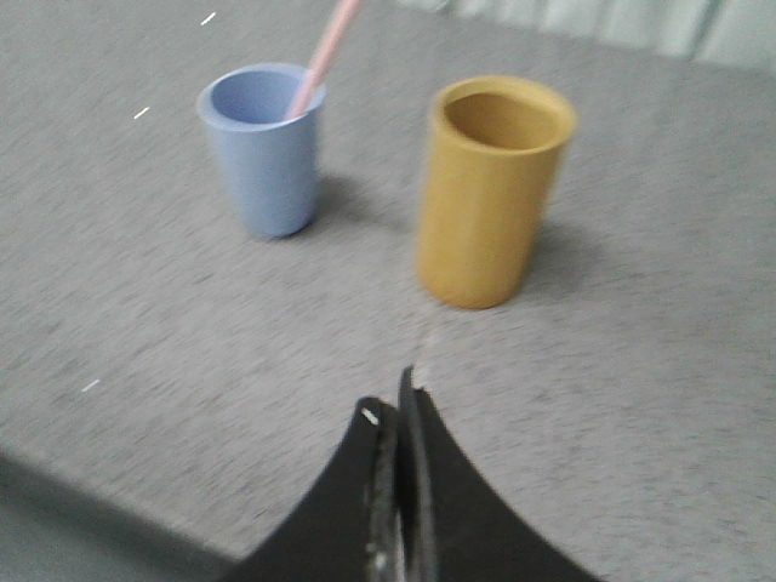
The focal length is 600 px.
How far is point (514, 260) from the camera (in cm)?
39.2
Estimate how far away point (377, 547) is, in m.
0.07
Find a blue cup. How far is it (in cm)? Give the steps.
Pixel: (264, 152)
Edge pixels: (247, 66), (308, 219)
Apparent size = sqrt((308 - 247)**2 + (219 - 66)**2) = 165 px
Physical size ~ 11.8 cm
Distance = focal length * physical size / apparent size = 600 * 11.8 / 165 = 42.9 cm
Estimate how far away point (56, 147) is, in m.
0.54
